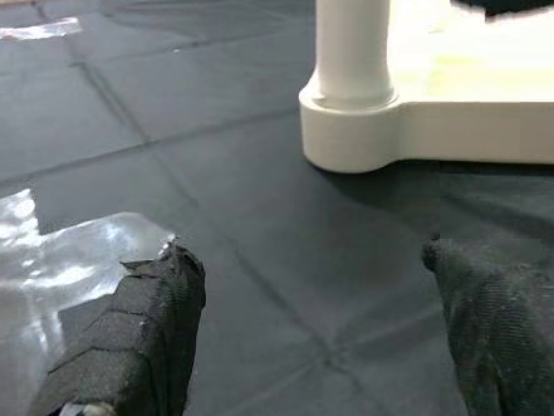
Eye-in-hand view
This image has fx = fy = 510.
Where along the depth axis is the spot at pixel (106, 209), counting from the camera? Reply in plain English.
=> The range from the camera to the spot at pixel (106, 209) is 25.9 centimeters.
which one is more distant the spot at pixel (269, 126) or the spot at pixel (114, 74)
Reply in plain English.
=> Between the spot at pixel (269, 126) and the spot at pixel (114, 74), the greater distance from the camera belongs to the spot at pixel (114, 74).
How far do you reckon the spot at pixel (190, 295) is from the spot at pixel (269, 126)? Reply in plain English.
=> As the crow flies, the spot at pixel (190, 295) to the spot at pixel (269, 126) is 25.1 centimeters.
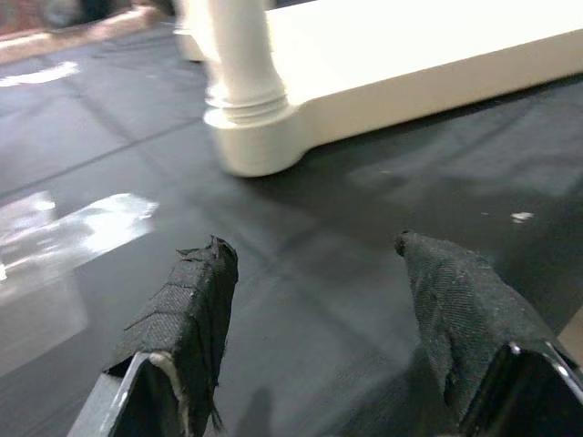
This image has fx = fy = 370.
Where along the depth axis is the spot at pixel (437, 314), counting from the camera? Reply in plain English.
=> The range from the camera to the spot at pixel (437, 314) is 8.3 centimeters.
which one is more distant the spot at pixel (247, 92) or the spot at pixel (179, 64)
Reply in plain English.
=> Between the spot at pixel (247, 92) and the spot at pixel (179, 64), the greater distance from the camera belongs to the spot at pixel (179, 64).
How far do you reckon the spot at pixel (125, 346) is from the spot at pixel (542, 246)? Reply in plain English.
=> As the crow flies, the spot at pixel (125, 346) to the spot at pixel (542, 246) is 17.4 centimeters.
